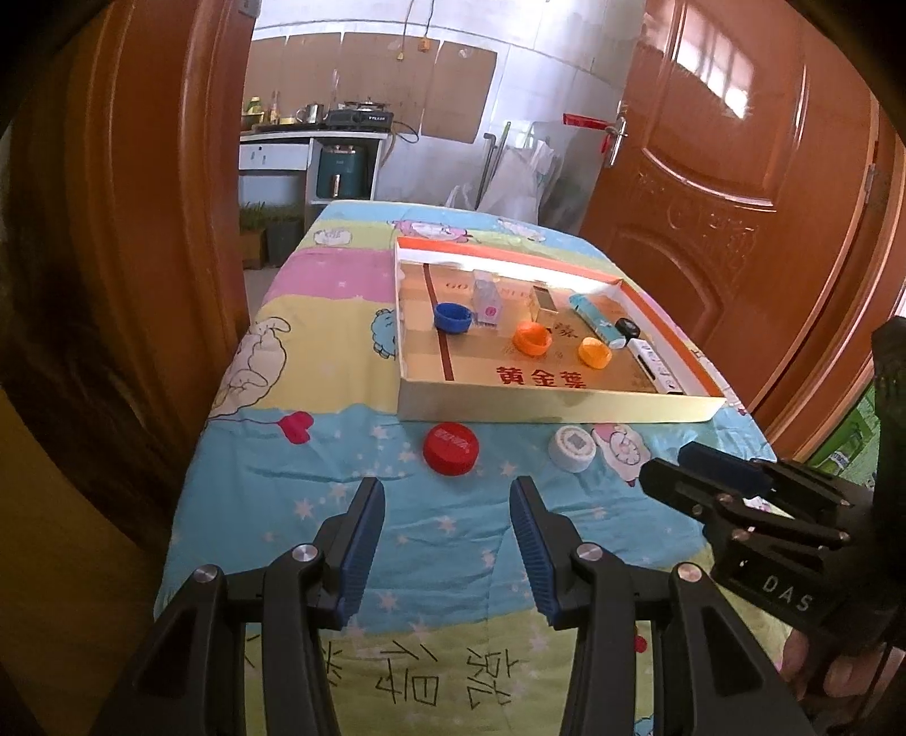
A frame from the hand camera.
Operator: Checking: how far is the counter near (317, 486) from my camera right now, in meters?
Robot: Maybe 0.161 m.
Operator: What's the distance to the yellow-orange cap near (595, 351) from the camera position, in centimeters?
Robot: Around 28.3 cm.
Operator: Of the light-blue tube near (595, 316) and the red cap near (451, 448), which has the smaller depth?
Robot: That would be the red cap.
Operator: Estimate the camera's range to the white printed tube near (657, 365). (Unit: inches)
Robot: 11.7 in, roughly.
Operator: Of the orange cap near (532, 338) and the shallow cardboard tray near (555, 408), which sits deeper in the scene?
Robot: Farther: the orange cap
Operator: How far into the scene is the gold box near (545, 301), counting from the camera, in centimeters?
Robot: Close to 31.2 cm.
